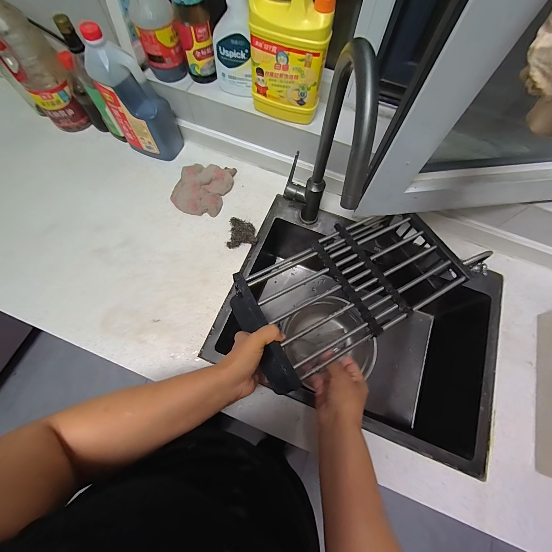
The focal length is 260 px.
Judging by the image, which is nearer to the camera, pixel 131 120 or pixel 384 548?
pixel 384 548

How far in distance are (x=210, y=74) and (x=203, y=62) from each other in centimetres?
3.1

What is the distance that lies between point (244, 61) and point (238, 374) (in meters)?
0.630

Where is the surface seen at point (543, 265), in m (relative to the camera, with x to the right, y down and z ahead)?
(0.684, -0.026, 0.673)

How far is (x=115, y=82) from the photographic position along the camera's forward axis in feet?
1.828

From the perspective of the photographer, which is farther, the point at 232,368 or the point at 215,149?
the point at 215,149

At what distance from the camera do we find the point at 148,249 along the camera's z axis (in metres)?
0.619

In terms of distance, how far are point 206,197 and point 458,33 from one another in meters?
0.556

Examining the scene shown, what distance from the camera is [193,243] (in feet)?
2.096

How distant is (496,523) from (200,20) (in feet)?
3.698

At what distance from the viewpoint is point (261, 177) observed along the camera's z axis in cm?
71.9

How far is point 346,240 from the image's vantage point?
47.4 cm

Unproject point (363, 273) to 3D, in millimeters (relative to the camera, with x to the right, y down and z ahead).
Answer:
(148, -4, 445)

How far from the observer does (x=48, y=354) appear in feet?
4.479

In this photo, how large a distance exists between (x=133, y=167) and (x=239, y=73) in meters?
0.416

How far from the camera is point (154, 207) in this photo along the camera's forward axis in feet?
2.240

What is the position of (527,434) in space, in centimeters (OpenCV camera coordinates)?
(49.8, 31.5, 52.1)

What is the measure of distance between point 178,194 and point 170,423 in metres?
0.548

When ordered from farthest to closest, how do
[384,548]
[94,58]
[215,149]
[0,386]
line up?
[0,386] > [215,149] > [94,58] > [384,548]

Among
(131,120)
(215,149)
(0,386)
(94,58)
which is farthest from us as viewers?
(0,386)

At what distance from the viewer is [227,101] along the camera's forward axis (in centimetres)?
66.1

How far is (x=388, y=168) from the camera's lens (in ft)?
1.241

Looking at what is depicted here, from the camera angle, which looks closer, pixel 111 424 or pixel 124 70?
pixel 111 424
